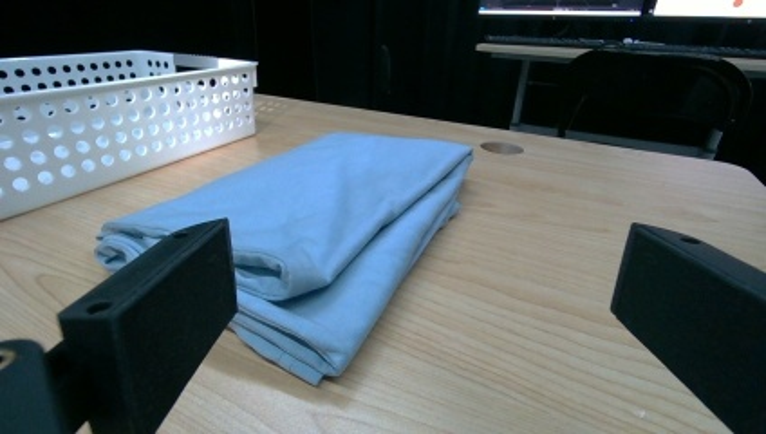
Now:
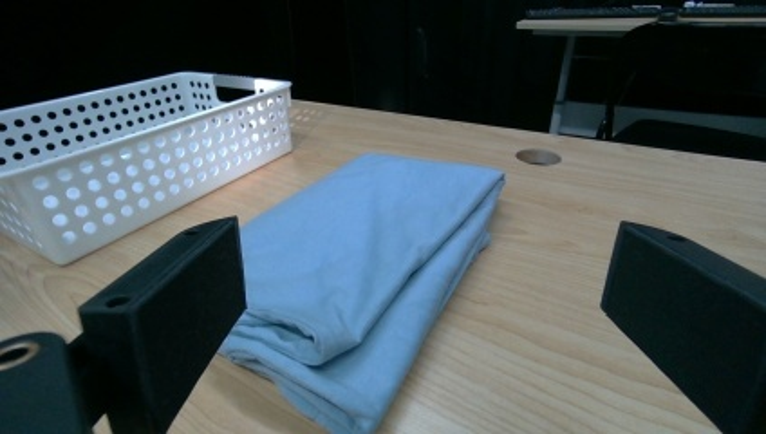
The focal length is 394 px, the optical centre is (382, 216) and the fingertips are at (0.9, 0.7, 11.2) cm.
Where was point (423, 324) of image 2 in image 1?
[396, 271]
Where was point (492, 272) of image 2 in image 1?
[462, 236]
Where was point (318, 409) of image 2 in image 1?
[283, 348]
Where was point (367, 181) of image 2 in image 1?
[336, 153]
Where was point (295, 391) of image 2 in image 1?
[256, 331]
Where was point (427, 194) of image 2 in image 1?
[397, 162]
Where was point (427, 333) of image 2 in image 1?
[399, 283]
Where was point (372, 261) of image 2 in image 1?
[341, 214]
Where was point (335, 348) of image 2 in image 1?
[303, 282]
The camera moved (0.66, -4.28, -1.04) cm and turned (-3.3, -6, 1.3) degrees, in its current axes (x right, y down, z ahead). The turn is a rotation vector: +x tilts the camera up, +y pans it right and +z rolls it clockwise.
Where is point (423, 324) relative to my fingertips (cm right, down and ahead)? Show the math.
Same point in image 1: (396, 271)
Lens distortion: small
Without the rotation = (396, 271) rotated by (3.3, 6, -1.3) degrees = (438, 248)
Disparity in y = 248 - 324 = -76 px
Pixels from centre = 248 - 216 = 32 px
Depth = (focal length × move down - pixels from centre × move ahead) / disparity = (394 × (-4.28) - 32 × (-1.04)) / (-76) = (-1686.32 - (-33.28)) / (-76) = -1653.04 / (-76) = 21.8 cm
Right of the camera = (x - centre x) × depth / focal length = (423 - 382) × 21.8 / 394 = 2.3 cm
Down from the camera = (y - centre y) × depth / focal length = (324 - 216) × 21.8 / 394 = 6.0 cm
Offset = (right, down, depth) - fingertips = (2.3, 6.0, 21.8) - (0.9, 0.7, 11.2) = (1.4, 5.3, 10.6) cm
Is that point where the fingertips would close? no
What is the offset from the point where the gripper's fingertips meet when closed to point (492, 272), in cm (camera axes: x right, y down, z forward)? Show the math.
Same point in image 1: (462, 236)
Lens distortion: small
Without the rotation = (462, 236) rotated by (3.3, 6, -1.3) degrees = (506, 211)
Disparity in y = 211 - 272 = -61 px
Pixels from centre = 211 - 216 = -5 px
Depth = (focal length × move down - pixels from centre × move ahead) / disparity = (394 × (-4.28) - (-5) × (-1.04)) / (-61) = (-1686.32 - 5.2) / (-61) = -1691.52 / (-61) = 27.7 cm
Right of the camera = (x - centre x) × depth / focal length = (492 - 382) × 27.7 / 394 = 7.7 cm
Down from the camera = (y - centre y) × depth / focal length = (272 - 216) × 27.7 / 394 = 3.9 cm
Offset = (right, down, depth) - fingertips = (7.7, 3.9, 27.7) - (0.9, 0.7, 11.2) = (6.8, 3.2, 16.5) cm
Is that point where the fingertips would close? no
